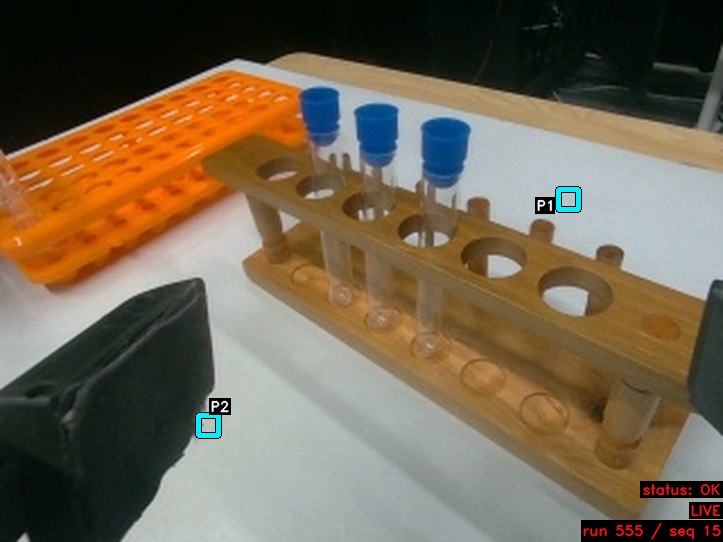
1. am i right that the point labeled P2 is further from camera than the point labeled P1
no
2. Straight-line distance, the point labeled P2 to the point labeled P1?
26.1 centimeters
